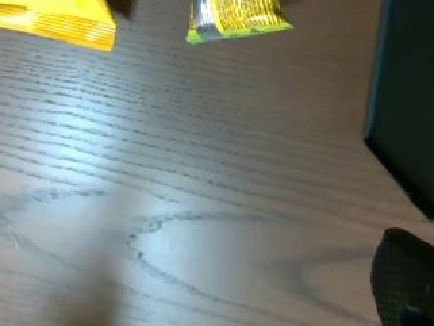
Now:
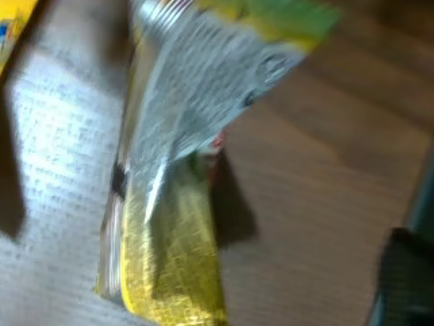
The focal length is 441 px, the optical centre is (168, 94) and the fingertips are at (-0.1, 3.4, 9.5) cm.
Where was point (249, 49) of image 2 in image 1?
out of view
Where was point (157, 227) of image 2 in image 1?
out of view
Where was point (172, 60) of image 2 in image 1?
out of view
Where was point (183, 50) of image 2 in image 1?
out of view
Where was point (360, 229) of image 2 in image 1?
out of view
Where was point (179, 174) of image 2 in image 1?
out of view
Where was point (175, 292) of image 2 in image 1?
out of view
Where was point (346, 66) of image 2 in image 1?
out of view
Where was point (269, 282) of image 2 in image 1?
[308, 18]
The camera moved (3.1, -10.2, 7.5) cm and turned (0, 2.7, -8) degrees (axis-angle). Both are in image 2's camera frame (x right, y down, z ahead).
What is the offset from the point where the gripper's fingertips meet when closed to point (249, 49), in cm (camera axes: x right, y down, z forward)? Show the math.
In image 1: out of view, so can't triangulate
Estimated depth ≈ 10.5 cm
Right of the camera = (x - centre x) * depth / focal length = (249 - 168) * 10.5 / 441 = 1.9 cm
Down from the camera = (y - centre y) * depth / focal length = (49 - 94) * 10.5 / 441 = -1.1 cm
Offset = (right, down, depth) - fingertips = (1.9, -1.1, 10.5) - (-0.1, 3.4, 9.5) = (2.0, -4.5, 1.0) cm
Would closing now pinch that exact spot? no
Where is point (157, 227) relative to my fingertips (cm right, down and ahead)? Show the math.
In image 1: out of view, so can't triangulate
Estimated depth ≈ 12.4 cm
Right of the camera = (x - centre x) * depth / focal length = (157 - 168) * 12.4 / 441 = -0.3 cm
Down from the camera = (y - centre y) * depth / focal length = (227 - 94) * 12.4 / 441 = 3.7 cm
Offset = (right, down, depth) - fingertips = (-0.3, 3.7, 12.4) - (-0.1, 3.4, 9.5) = (-0.2, 0.3, 2.9) cm
Would closing now pinch that exact spot? no
